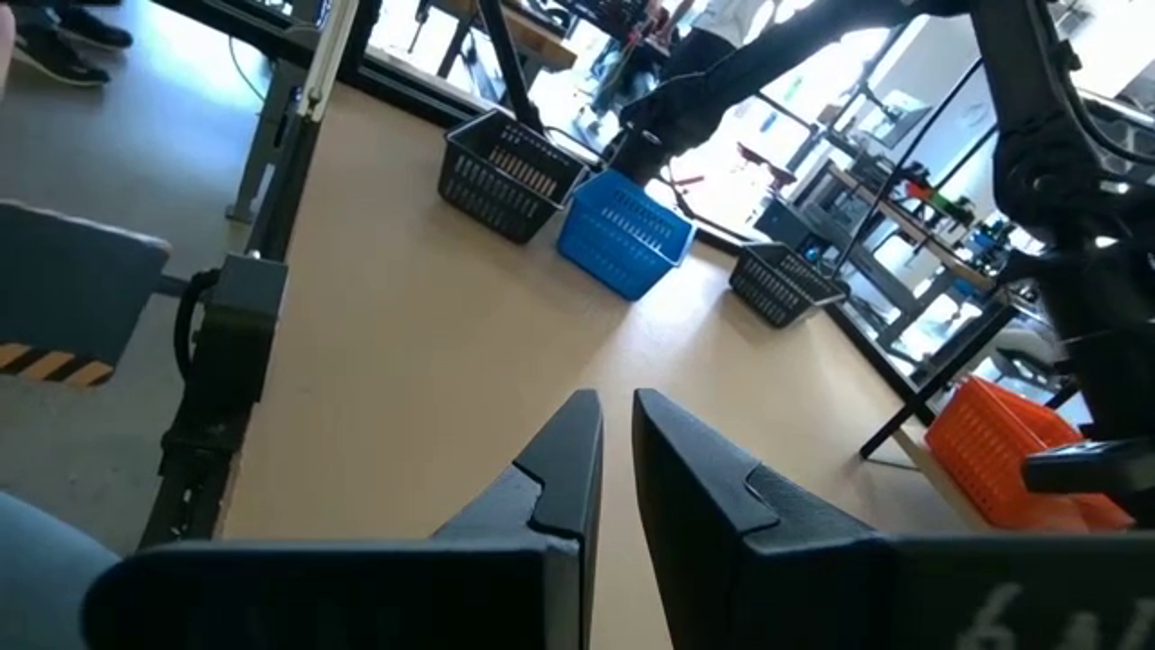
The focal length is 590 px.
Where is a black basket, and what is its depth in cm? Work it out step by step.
Position in the image: (780, 282)
Opposite edges: (739, 257), (814, 310)
Span in the image = sqrt((814 - 739)^2 + (310 - 257)^2) = 92 px
True span ≈ 10.7 cm
Distance from the camera = focal length * true span / span in the image = 590 * 10.7 / 92 = 68.6 cm
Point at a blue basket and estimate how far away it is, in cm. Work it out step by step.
Position in the image: (627, 241)
Opposite edges: (572, 202), (669, 268)
Span in the image = sqrt((669 - 572)^2 + (268 - 202)^2) = 117 px
True span ≈ 10.0 cm
Distance from the camera = focal length * true span / span in the image = 590 * 10.0 / 117 = 50.4 cm
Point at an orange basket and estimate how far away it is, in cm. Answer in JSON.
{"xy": [993, 427], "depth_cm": 46.9}
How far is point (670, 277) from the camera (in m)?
0.635
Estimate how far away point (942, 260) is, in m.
3.243
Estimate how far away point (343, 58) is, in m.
0.549
